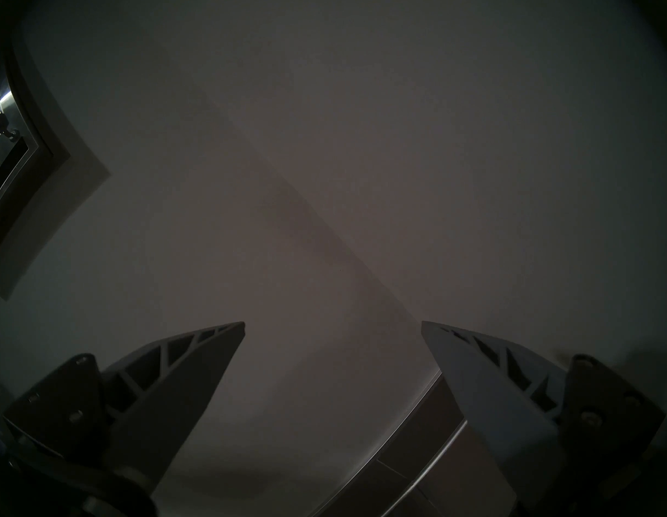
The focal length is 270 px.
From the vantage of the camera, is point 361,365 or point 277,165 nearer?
point 277,165

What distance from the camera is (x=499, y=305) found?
0.946 feet

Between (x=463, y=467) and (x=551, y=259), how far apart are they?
0.61 metres

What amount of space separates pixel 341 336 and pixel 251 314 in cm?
18.0

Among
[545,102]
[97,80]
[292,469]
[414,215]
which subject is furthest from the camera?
[292,469]

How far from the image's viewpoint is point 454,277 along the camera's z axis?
31.6 cm

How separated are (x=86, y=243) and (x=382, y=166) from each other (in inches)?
18.83

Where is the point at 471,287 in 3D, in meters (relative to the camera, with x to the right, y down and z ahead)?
(0.163, 0.034, 0.304)

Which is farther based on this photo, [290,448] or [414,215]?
[290,448]

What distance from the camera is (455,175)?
0.649ft

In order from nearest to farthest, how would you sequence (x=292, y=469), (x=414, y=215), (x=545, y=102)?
(x=545, y=102)
(x=414, y=215)
(x=292, y=469)

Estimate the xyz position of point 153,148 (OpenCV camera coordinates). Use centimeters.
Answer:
(-30.5, -18.6, 40.9)

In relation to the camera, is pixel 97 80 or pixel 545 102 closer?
pixel 545 102

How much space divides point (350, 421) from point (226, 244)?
434 millimetres

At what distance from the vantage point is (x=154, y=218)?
0.41 m

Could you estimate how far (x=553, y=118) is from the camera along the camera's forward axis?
0.11 meters

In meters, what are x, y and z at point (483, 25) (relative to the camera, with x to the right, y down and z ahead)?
(0.074, -0.114, 0.104)

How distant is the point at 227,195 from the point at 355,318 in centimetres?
33.2

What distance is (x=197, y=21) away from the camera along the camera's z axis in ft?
0.86

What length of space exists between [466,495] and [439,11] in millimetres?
780

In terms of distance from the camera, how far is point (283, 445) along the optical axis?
1.602 feet

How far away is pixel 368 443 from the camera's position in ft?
1.79

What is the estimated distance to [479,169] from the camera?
0.584ft
